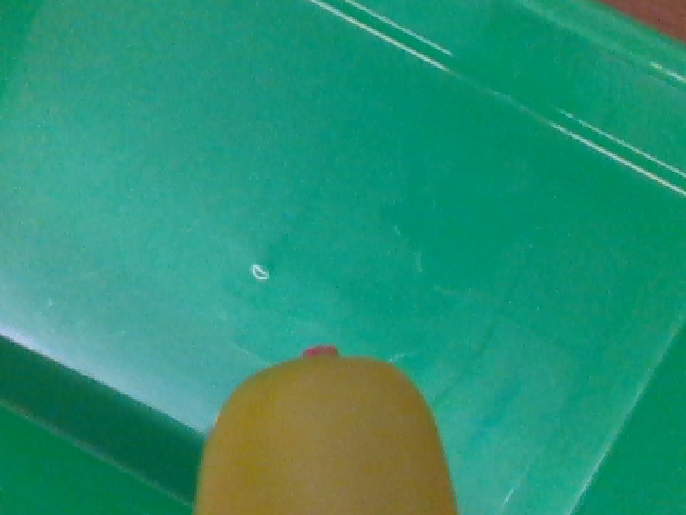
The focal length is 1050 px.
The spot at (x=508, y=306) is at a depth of 46.3 centimeters.
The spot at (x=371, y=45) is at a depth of 45.7 centimeters.
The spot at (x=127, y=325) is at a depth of 48.6 centimeters.
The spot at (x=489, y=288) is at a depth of 46.4 centimeters.
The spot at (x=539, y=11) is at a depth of 32.2 centimeters.
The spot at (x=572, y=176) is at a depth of 45.3 centimeters.
